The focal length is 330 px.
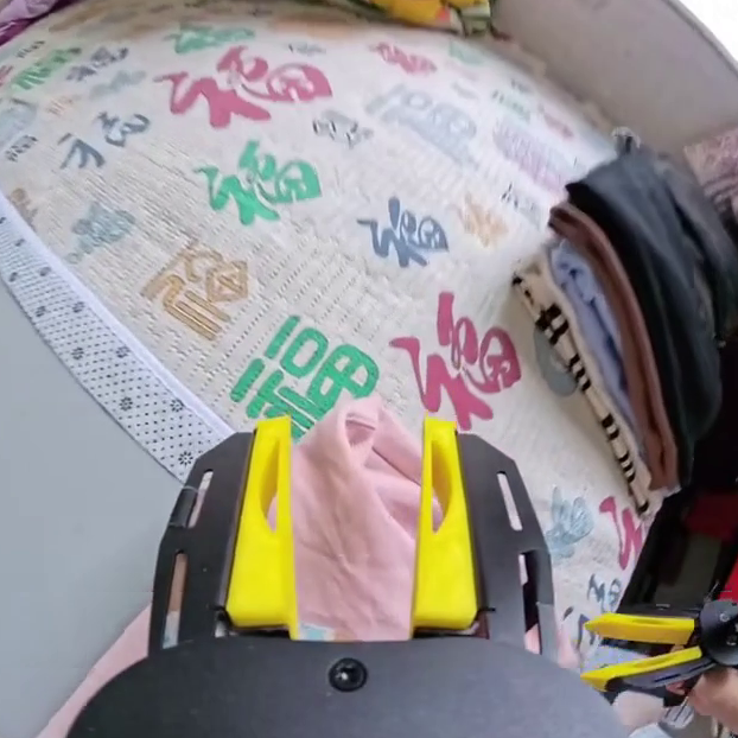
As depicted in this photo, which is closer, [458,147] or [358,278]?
[358,278]

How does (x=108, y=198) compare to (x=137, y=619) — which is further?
(x=108, y=198)

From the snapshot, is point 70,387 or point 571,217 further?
point 571,217

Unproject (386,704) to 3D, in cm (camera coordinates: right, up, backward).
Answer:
(0.3, -5.1, -3.5)

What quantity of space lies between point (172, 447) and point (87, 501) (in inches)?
2.95

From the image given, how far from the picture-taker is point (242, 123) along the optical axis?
0.996 ft

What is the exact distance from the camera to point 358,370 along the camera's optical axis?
0.257 meters

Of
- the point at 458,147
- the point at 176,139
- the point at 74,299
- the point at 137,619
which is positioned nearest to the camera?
the point at 137,619

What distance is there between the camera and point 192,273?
240 mm

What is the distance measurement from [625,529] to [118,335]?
566 mm

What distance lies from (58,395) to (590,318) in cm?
46.6

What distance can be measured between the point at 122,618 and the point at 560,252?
462 millimetres

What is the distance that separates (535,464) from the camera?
0.938ft

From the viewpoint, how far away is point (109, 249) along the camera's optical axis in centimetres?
22.5

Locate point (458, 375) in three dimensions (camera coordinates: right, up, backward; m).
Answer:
(0.077, -0.005, -0.283)

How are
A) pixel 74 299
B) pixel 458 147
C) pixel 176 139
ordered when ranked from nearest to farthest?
pixel 74 299, pixel 176 139, pixel 458 147

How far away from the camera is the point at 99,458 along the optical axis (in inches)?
7.00

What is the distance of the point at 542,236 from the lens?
37.5 centimetres

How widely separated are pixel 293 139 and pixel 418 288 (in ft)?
0.708

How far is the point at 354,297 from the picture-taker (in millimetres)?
274

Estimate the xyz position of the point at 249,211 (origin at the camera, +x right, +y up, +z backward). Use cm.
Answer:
(-10.3, 14.1, -27.0)

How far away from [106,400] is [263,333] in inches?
5.02

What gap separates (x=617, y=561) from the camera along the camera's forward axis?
293mm
